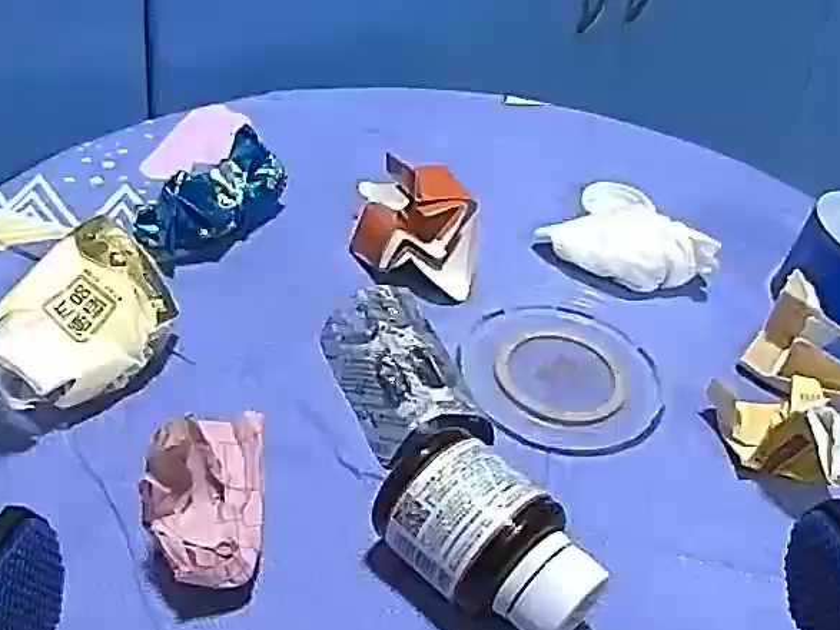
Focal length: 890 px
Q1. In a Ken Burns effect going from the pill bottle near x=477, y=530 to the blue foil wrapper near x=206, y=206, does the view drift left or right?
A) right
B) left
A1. B

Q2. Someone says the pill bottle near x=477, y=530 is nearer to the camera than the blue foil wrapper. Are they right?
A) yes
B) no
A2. A

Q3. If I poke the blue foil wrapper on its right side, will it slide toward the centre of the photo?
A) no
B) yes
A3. A

